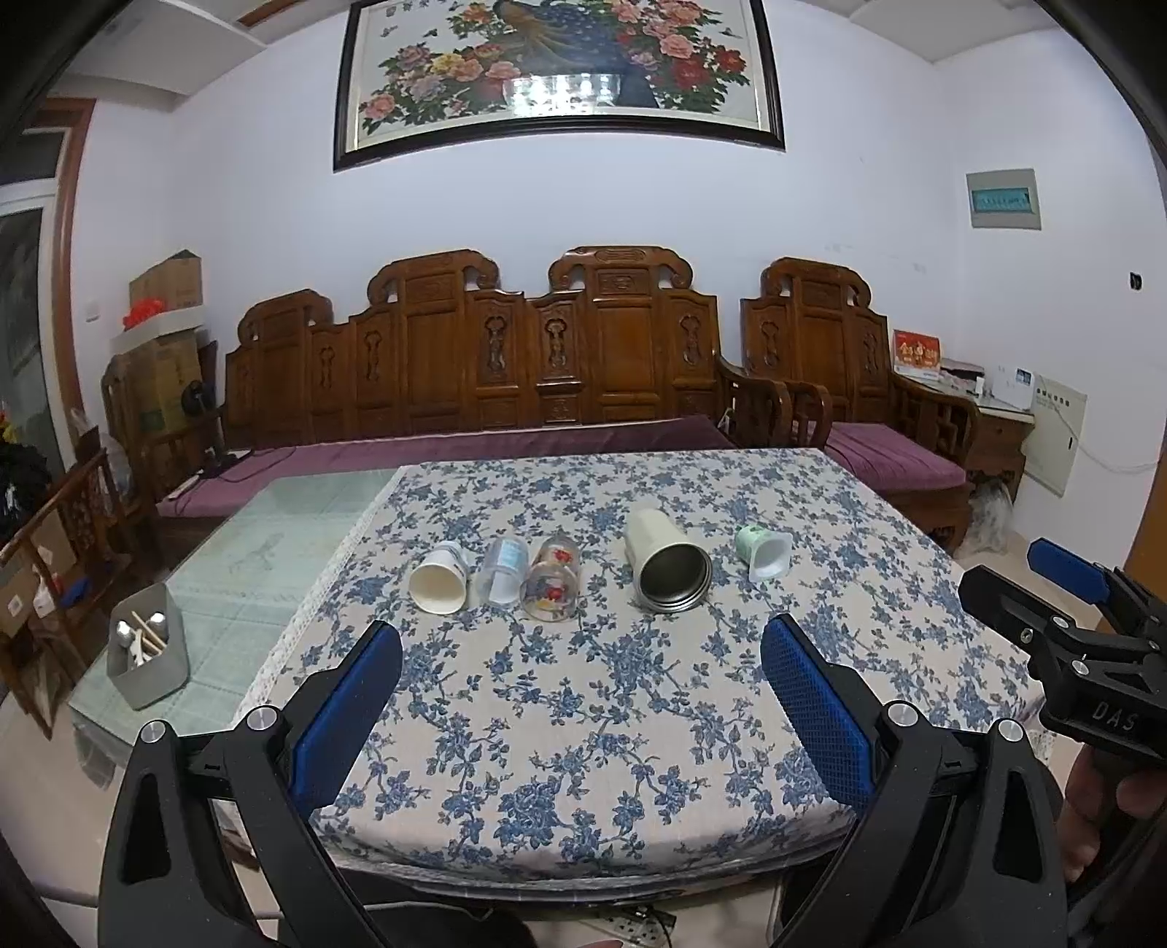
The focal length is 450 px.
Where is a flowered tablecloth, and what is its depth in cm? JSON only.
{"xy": [584, 701], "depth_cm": 39.7}
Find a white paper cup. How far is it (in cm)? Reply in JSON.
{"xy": [440, 578], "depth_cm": 50.4}
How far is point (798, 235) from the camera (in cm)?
142.4
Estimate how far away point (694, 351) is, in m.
1.548
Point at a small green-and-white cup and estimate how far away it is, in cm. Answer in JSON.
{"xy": [764, 553], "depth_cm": 54.3}
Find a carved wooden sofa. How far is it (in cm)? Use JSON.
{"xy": [511, 365], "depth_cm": 155.4}
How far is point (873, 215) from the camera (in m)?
1.360
